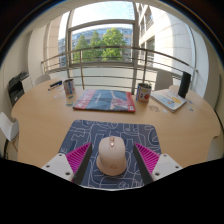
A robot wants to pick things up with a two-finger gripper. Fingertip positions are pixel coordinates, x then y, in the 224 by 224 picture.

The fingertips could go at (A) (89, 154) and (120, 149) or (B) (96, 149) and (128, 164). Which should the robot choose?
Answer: B

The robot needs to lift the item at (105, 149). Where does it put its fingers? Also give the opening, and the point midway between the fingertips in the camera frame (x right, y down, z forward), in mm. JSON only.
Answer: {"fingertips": [[93, 157], [129, 156]], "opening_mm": 88, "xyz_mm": [-1, 112, 193]}

